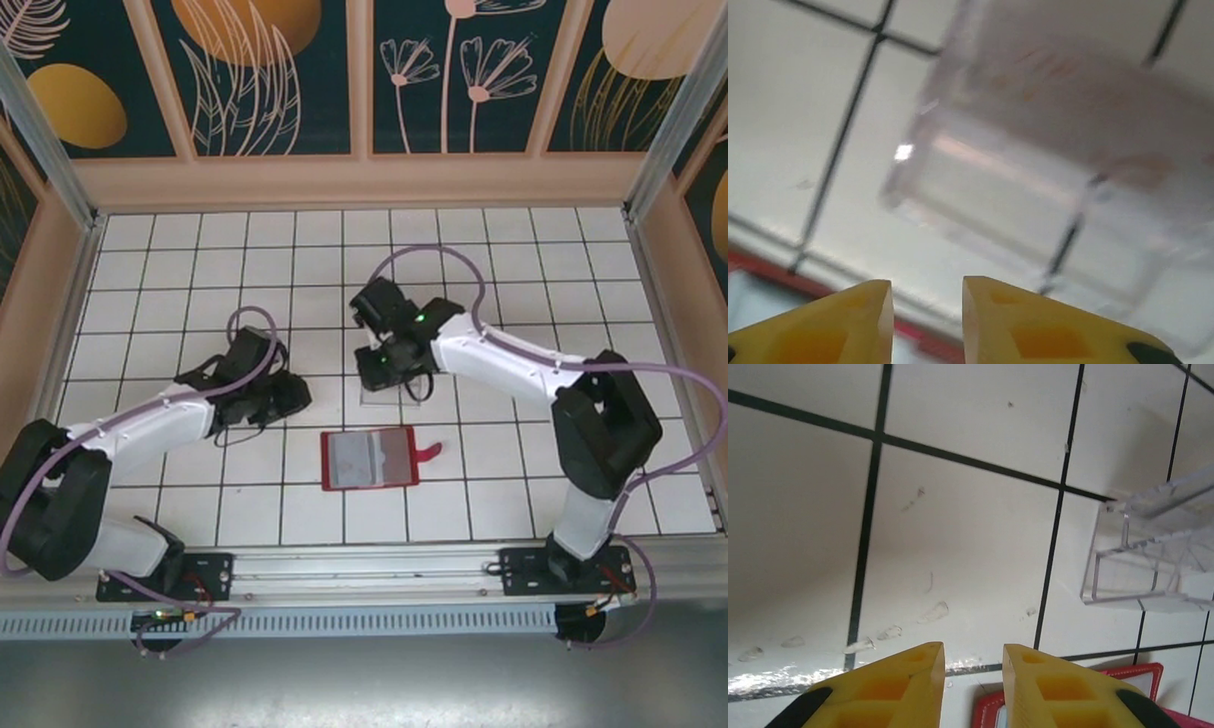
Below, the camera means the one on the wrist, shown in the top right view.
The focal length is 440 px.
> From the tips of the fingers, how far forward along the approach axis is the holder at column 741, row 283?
7.7 centimetres.
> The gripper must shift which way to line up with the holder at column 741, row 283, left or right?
Left.
